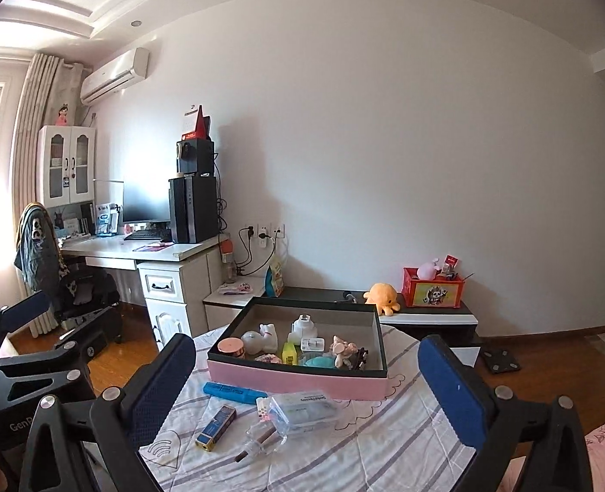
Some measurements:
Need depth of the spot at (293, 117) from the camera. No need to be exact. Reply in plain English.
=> Depth: 1.5 metres.
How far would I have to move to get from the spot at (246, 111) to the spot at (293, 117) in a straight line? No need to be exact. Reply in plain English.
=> Estimated: 0.3 metres.
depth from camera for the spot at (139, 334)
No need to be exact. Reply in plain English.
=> I'd estimate 1.7 metres.
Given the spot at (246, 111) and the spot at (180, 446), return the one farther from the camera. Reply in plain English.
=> The spot at (246, 111) sits farther back.
